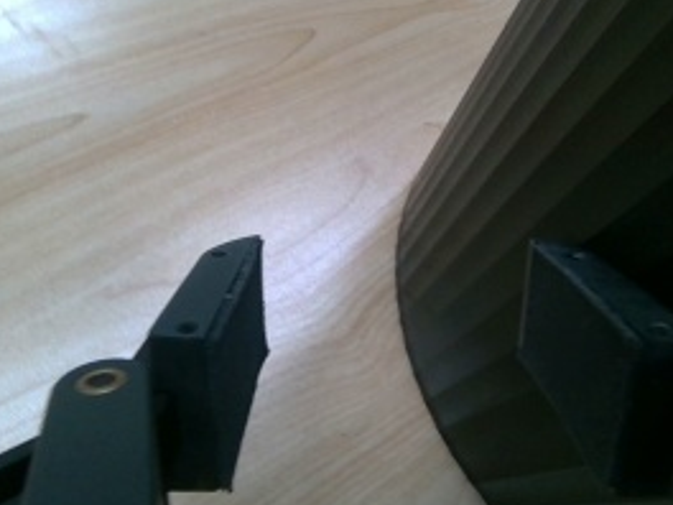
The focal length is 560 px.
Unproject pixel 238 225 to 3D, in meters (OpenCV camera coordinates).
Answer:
(-0.031, -0.008, 0.174)

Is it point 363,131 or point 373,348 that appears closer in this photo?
point 373,348

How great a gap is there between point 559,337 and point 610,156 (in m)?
0.029

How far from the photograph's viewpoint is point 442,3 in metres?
0.260

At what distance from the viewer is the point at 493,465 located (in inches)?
5.33

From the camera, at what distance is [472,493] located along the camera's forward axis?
6.12 inches

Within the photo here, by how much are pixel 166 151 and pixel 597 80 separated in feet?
0.443

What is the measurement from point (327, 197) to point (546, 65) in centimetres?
10.2

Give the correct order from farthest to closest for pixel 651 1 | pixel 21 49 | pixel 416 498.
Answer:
pixel 21 49, pixel 416 498, pixel 651 1

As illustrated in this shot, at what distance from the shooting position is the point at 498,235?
0.366 ft

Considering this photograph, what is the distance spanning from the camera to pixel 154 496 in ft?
0.159

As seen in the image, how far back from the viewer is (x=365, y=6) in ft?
0.798

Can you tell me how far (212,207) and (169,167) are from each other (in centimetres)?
2.0

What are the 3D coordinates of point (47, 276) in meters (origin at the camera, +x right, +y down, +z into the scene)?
(-0.078, 0.007, 0.150)

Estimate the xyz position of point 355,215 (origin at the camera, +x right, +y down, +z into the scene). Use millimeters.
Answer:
(7, -13, 188)

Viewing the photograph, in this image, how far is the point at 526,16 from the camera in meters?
0.108

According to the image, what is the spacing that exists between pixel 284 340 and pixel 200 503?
0.156 feet

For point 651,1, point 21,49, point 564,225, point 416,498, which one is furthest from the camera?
point 21,49

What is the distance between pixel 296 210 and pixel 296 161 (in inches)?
0.78

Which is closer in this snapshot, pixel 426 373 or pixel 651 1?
pixel 651 1

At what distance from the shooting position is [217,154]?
0.184 metres

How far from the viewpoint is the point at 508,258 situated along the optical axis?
0.354 feet

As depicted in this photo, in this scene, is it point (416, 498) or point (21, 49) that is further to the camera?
point (21, 49)
